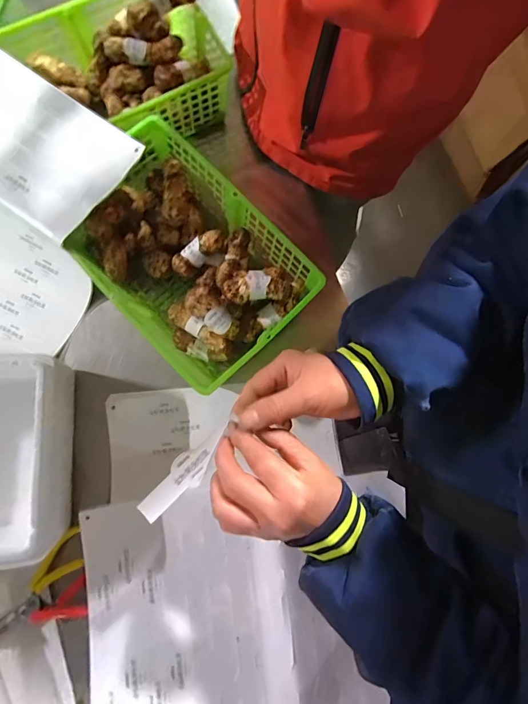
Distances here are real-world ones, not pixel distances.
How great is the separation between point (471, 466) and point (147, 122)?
1.876 ft

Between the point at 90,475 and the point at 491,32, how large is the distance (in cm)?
69.2

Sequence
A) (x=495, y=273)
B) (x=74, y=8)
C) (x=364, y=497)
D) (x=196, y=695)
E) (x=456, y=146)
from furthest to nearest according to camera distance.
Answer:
(x=456, y=146) → (x=74, y=8) → (x=196, y=695) → (x=364, y=497) → (x=495, y=273)

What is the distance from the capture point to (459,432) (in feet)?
1.15

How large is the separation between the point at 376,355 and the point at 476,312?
3.28 inches

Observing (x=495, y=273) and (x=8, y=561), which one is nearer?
(x=495, y=273)

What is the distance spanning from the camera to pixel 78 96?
571 mm

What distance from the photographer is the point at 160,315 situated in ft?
1.77

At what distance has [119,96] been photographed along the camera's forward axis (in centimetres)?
56.2

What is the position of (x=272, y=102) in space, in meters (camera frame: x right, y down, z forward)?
(0.012, -0.347, 0.500)

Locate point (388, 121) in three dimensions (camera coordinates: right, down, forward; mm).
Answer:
(162, -300, 468)

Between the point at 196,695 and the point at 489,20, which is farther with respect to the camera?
the point at 196,695

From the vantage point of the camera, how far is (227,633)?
0.46 m

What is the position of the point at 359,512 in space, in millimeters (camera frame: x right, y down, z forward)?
(81, 136, 306)

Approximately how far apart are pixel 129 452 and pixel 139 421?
4.4cm

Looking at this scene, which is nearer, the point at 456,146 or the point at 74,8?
the point at 74,8

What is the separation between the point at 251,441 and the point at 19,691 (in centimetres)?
47.9

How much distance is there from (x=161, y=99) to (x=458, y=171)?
3.864 ft

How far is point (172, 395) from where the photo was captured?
525 millimetres

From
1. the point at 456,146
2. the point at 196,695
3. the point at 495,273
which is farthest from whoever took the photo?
the point at 456,146

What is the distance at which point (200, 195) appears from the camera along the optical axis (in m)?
0.56

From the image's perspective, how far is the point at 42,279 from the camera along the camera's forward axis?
54.3 centimetres

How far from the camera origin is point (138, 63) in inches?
21.34
